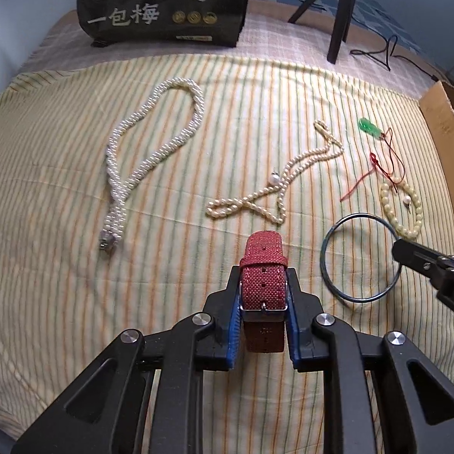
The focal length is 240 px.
Operator: camera to the red-strap watch distance pls
Tell me briefly.
Robot: The depth is 10.2 centimeters.
Operator: How broad is the red-strap watch? Tell me briefly.
Robot: Roughly 1.9 centimeters.
